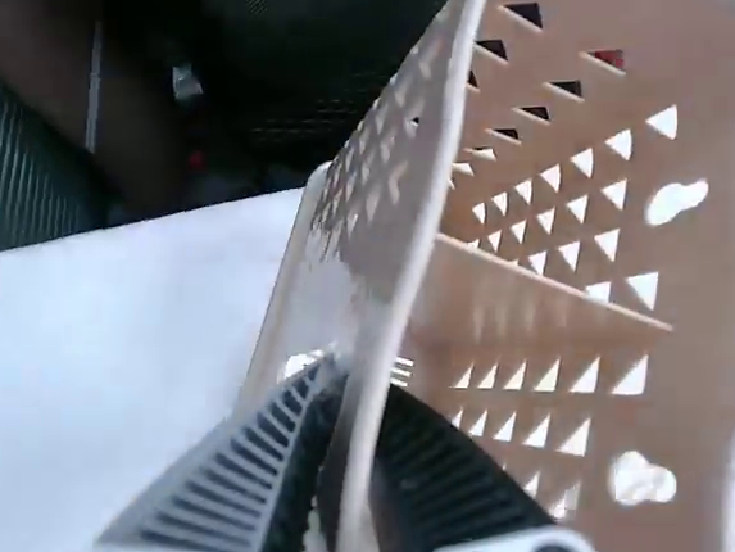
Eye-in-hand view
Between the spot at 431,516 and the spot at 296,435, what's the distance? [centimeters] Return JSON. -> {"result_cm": 2.8}
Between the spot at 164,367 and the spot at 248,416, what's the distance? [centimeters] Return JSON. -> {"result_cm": 25.7}
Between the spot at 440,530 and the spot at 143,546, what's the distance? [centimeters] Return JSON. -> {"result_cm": 4.0}
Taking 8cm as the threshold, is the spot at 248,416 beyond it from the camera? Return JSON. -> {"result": true}
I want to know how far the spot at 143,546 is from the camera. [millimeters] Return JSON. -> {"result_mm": 76}
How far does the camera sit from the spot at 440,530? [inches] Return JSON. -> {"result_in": 3.3}
